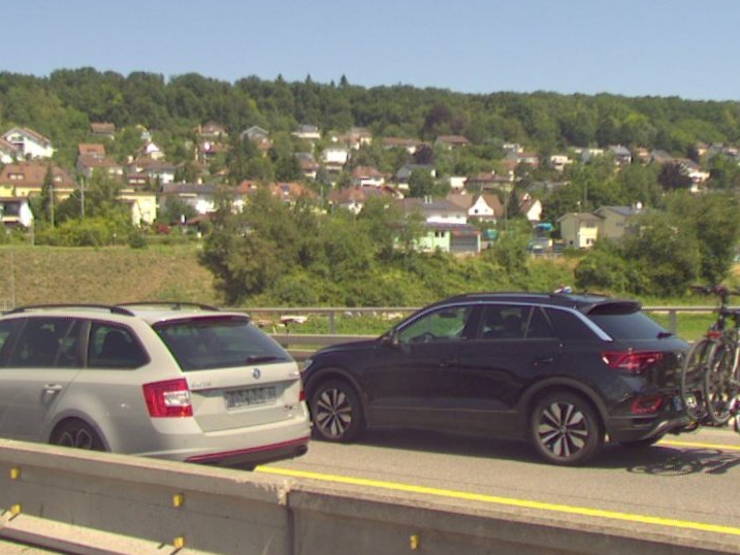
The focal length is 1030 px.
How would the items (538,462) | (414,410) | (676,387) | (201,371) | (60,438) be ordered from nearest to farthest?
(201,371) → (60,438) → (676,387) → (538,462) → (414,410)

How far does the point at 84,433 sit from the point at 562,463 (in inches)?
170

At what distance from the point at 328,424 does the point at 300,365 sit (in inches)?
19.1

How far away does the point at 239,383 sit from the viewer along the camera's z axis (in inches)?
266

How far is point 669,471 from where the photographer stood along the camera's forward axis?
29.3 ft

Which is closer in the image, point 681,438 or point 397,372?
point 681,438

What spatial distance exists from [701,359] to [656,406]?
0.53m

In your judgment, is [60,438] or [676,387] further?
[676,387]

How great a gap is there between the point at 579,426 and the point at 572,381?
39cm

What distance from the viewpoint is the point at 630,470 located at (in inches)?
347

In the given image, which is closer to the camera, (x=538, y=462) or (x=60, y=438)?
(x=60, y=438)

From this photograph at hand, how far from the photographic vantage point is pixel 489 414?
9.65 m

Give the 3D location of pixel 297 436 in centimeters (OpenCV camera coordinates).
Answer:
(-49, 105, 691)

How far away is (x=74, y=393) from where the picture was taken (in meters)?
7.32

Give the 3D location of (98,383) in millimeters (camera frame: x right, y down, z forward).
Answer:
(-1948, 741, 7245)

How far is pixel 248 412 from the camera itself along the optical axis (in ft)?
22.3

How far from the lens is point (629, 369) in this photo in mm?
8871

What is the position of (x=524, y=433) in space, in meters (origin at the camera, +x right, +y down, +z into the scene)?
(1.39, 1.39, 9.48)

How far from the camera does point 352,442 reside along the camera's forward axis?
7.53 metres

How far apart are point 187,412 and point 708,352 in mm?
4449

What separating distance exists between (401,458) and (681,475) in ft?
8.10

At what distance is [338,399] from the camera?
749 centimetres

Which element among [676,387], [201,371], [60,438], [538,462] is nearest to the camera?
[201,371]
